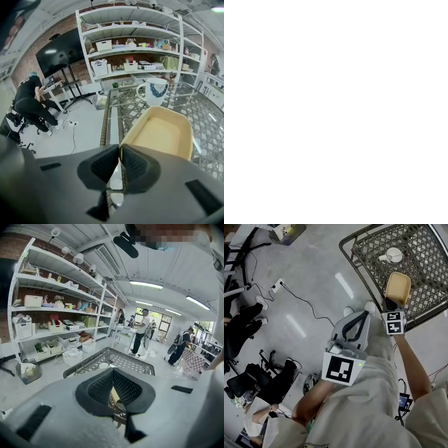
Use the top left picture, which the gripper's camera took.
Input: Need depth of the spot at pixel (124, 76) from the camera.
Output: 1.73 m
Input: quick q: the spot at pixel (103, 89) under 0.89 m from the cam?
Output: no
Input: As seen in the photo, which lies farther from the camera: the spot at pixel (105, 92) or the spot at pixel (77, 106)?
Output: the spot at pixel (77, 106)
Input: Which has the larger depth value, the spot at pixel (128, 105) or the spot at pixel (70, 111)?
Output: the spot at pixel (70, 111)
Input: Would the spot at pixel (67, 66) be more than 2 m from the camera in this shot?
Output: no
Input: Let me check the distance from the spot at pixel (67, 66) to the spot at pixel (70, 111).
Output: 1.09 m
